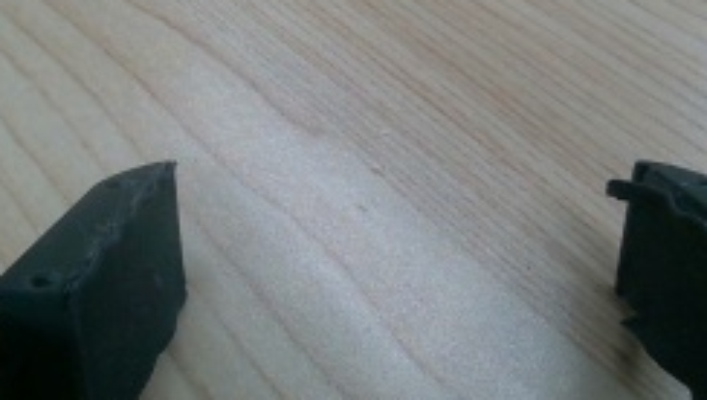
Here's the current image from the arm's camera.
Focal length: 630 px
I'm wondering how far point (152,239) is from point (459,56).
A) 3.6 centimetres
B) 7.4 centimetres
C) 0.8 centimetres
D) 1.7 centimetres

B

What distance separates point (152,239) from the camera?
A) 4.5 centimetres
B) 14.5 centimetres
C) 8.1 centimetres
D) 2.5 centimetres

C

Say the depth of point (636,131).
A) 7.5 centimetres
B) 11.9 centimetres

B

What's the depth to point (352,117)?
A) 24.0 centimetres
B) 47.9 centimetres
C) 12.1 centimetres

C

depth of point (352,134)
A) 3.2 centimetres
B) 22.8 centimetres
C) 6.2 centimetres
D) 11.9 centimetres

D

